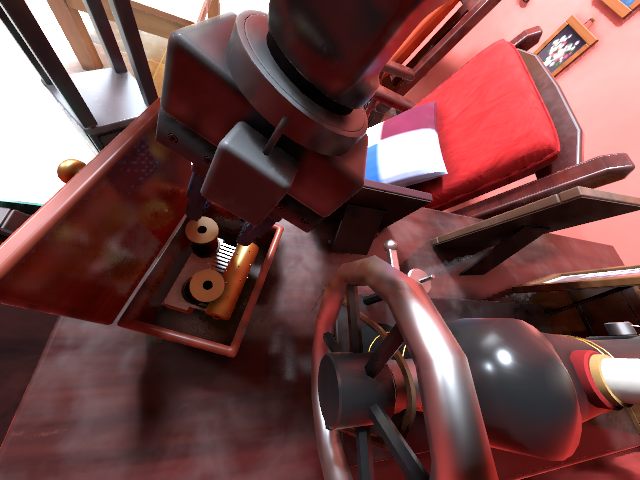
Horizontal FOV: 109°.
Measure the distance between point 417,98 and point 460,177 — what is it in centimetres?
136.4

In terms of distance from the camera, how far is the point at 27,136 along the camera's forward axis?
872mm

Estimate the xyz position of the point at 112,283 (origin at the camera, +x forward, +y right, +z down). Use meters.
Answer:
(0.151, -0.136, 0.028)

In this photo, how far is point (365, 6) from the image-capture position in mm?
67

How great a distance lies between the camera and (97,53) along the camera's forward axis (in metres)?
1.05

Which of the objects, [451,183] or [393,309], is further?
[451,183]

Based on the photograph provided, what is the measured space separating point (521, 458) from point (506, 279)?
0.26m

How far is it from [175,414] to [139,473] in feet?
0.13

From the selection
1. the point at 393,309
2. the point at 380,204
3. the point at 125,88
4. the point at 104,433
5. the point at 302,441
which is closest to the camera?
the point at 393,309

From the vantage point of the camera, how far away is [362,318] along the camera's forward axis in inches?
6.95

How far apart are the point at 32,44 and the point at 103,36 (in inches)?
8.15

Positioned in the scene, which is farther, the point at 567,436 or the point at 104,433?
the point at 104,433

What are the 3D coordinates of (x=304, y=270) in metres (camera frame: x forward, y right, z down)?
(0.298, -0.020, 0.040)

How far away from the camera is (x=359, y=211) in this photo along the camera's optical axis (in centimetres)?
29.8

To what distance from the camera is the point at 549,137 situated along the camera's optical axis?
0.45 meters

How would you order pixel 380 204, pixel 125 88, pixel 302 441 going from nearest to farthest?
pixel 302 441, pixel 380 204, pixel 125 88

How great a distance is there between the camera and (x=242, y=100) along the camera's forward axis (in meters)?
0.09

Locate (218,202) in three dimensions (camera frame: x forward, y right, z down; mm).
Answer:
(110, -48, -18)

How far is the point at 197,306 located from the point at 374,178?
1.859 ft

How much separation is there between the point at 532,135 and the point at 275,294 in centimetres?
58.3

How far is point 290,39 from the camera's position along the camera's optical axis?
0.256ft

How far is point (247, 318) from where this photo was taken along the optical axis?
0.20 metres

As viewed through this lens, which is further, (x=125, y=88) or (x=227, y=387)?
(x=125, y=88)
